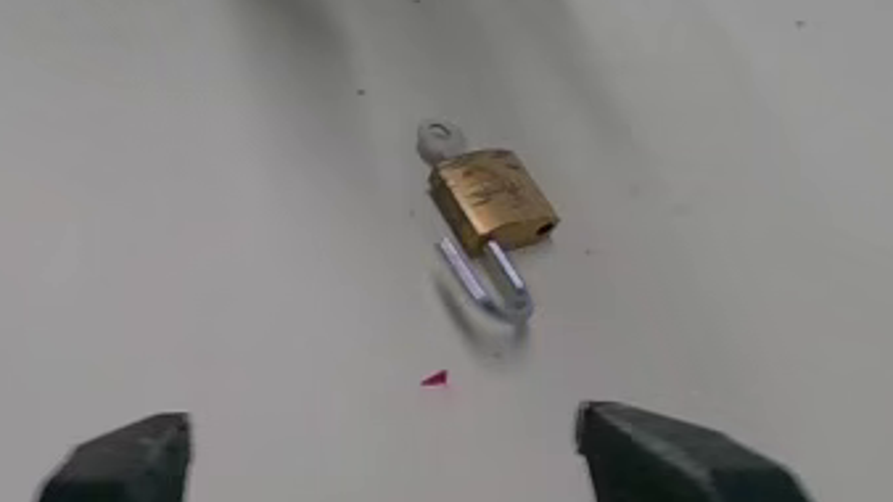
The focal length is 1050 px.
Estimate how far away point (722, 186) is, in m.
0.26
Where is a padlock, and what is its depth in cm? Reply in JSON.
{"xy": [490, 202], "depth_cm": 23.1}
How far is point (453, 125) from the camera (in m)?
0.26
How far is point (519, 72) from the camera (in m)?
0.27
